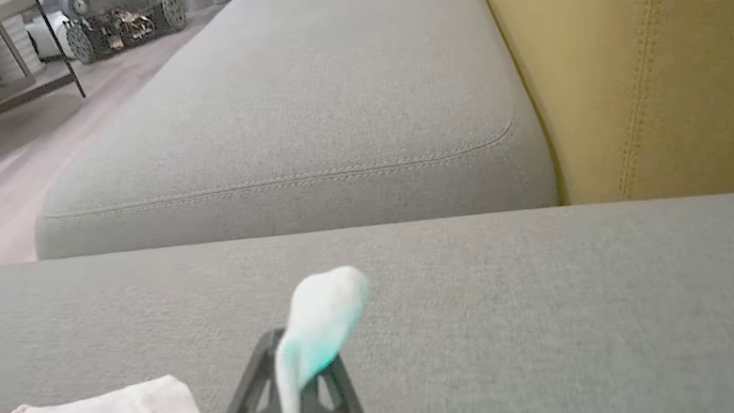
* **point (548, 382) observed depth:** 199 mm
* **d(point (64, 98), point (548, 382)):** 2743 mm
* **nearer to lens (point (355, 240) / point (292, 184)):** Point (355, 240)
